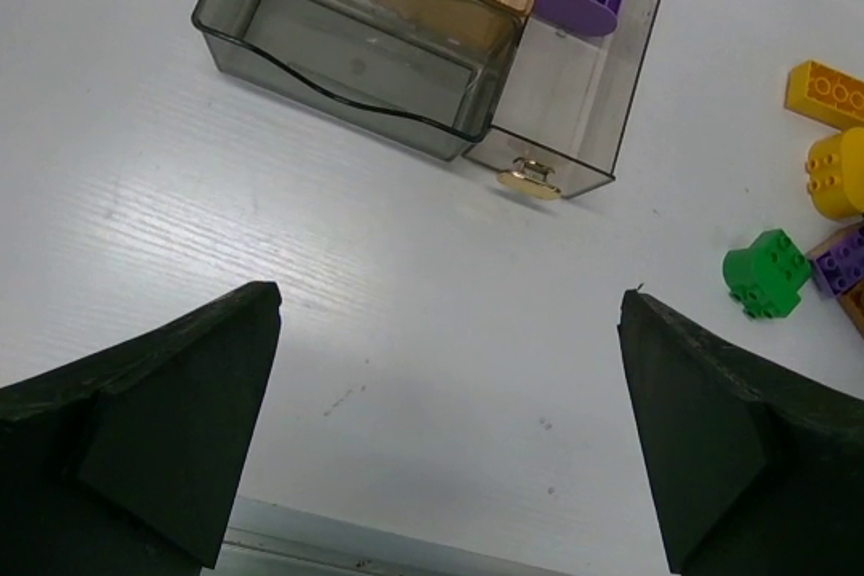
**Scrolling through this picture from its lower end, which of the green lego @ (x=765, y=273) or the yellow rounded brick @ (x=847, y=172) do you come across first?**
the green lego

**Is the horizontal gap from the green lego @ (x=765, y=273) to the right edge bigger than half the image width?**
no

**With x growing to the right, is centre_x minus the green lego @ (x=765, y=273)'s x less than zero?**
yes

